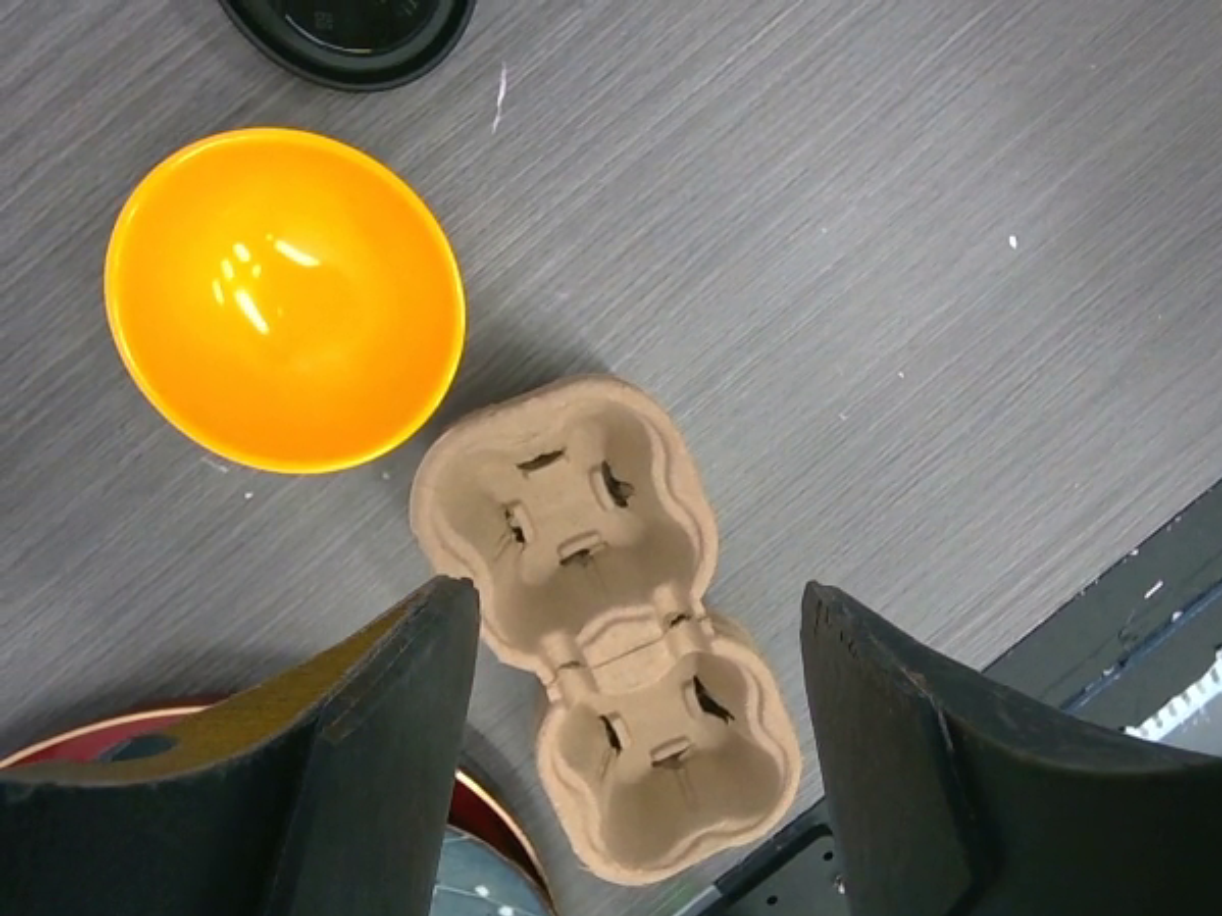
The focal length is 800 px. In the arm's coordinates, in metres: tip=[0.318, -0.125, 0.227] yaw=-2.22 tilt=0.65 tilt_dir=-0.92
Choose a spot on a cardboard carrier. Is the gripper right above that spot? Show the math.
Cardboard carrier: pixel (588, 535)
Going straight down, the gripper lands at: (552, 431)
Offset right in the picture ~ 0.015 m
Offset up in the picture ~ -0.048 m
Picture right, in the arm's axes = (cos(yaw), sin(yaw)) = (cos(-2.22), sin(-2.22)) = (-0.605, -0.797)
Picture up, in the arm's axes = (-sin(yaw), cos(yaw)) = (0.797, -0.605)
Move = offset right * picture right + offset up * picture up = 0.015 * (-0.605, -0.797) + (-0.048) * (0.797, -0.605) = (-0.047, 0.017) m
New position = tip + move = (0.318, -0.125) + (-0.047, 0.017) = (0.271, -0.108) m
Length of the move = sqrt((-0.047)**2 + 0.017**2) = 0.050 m
Lined up (within 0.02 m)? 0.050 >= 0.02, so no
